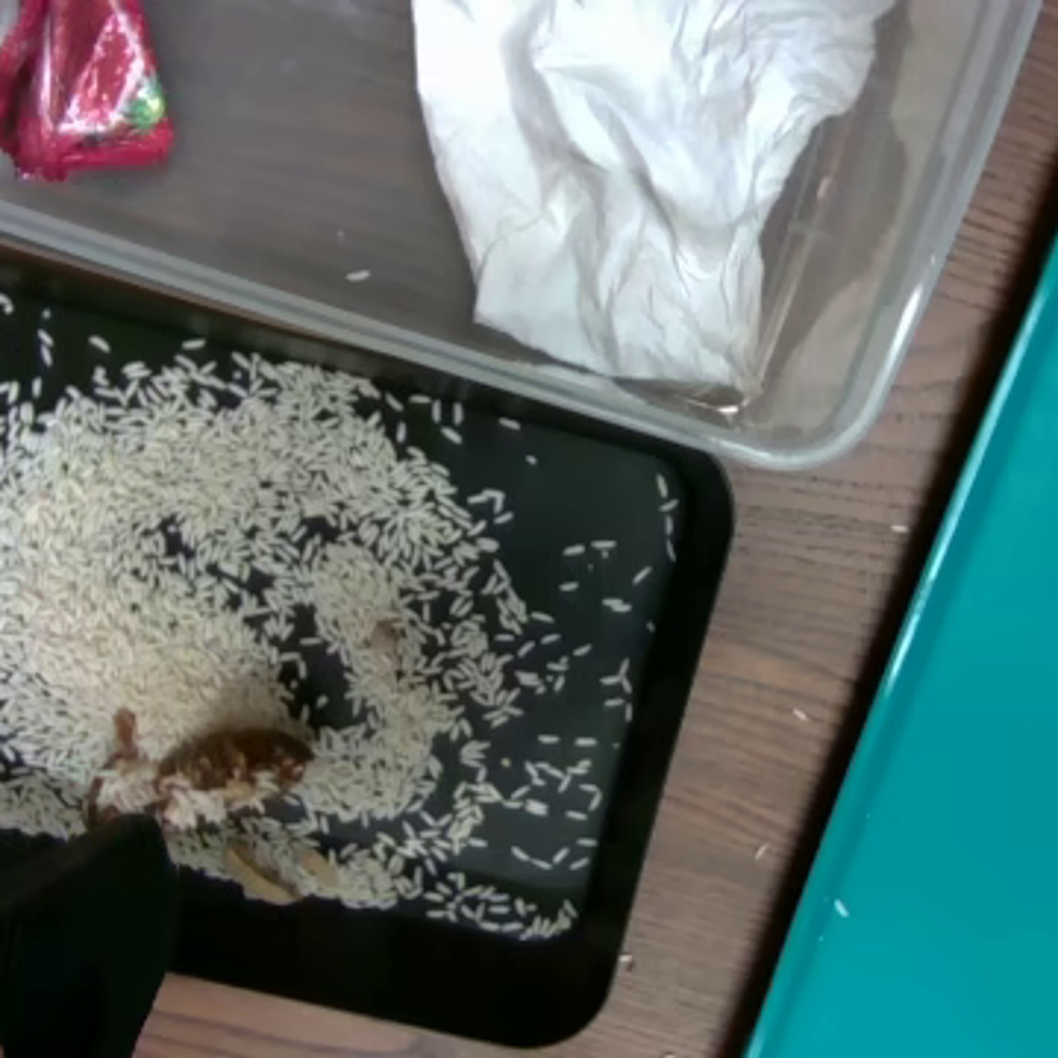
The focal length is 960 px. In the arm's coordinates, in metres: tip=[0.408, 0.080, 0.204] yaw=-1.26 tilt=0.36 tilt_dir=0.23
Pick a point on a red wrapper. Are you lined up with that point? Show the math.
Red wrapper: at (66, 107)
Where the gripper would land: (611, 577)
Gap right in the image: about -0.150 m
Gap up in the image: about 0.133 m
Image right, in the arm's axes = (cos(yaw), sin(yaw)) = (cos(-1.26), sin(-1.26)) = (0.306, -0.952)
Image up, in the arm's axes = (-sin(yaw), cos(yaw)) = (0.952, 0.306)
Move = gap right * image right + gap up * image up = -0.150 * (0.306, -0.952) + 0.133 * (0.952, 0.306) = (0.081, 0.183) m
Goal = tip + move = (0.408, 0.080) + (0.081, 0.183) = (0.489, 0.263) m
Distance to move = sqrt(0.081^2 + 0.183^2) = 0.200 m
Lined up (within 0.02 m)? 0.200 >= 0.02, so no
